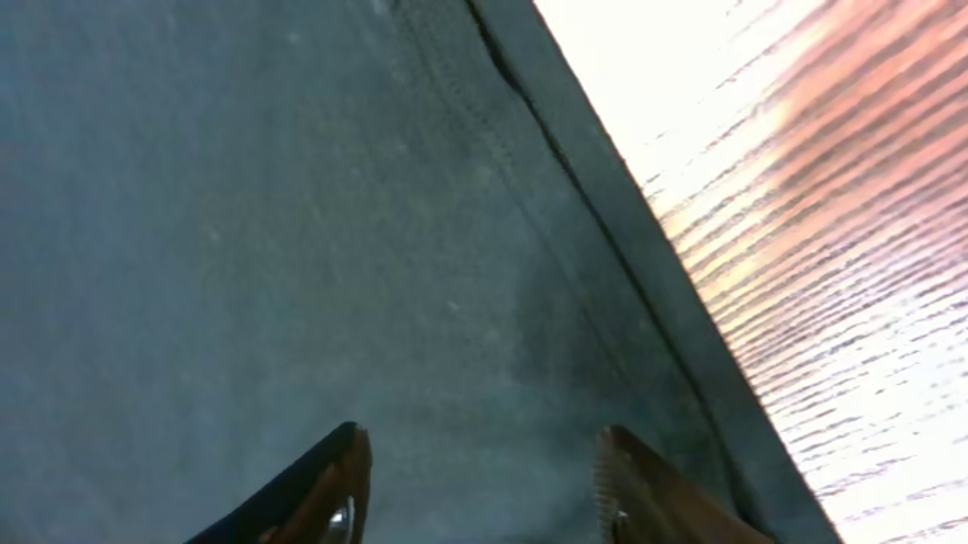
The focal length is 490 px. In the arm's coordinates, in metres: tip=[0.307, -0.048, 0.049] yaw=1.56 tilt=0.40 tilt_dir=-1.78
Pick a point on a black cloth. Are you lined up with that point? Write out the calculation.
Black cloth: at (330, 234)
Going straight down, the gripper lands at: (558, 322)
Error right in the picture ≈ -0.084 m
Error up in the picture ≈ 0.017 m
Picture right, in the arm's axes = (cos(yaw), sin(yaw)) = (cos(1.56), sin(1.56)) = (0.011, 1.000)
Picture up, in the arm's axes = (-sin(yaw), cos(yaw)) = (-1.000, 0.011)
Move = error right × picture right + error up × picture up = -0.084 × (0.011, 1.000) + 0.017 × (-1.000, 0.011) = (-0.018, -0.084) m
Target = tip + move = (0.307, -0.048) + (-0.018, -0.084) = (0.289, -0.132) m
Length of the move = √((-0.018)² + (-0.084)²) = 0.086 m
Lined up (within 0.02 m)? 0.086 ≥ 0.02, so no
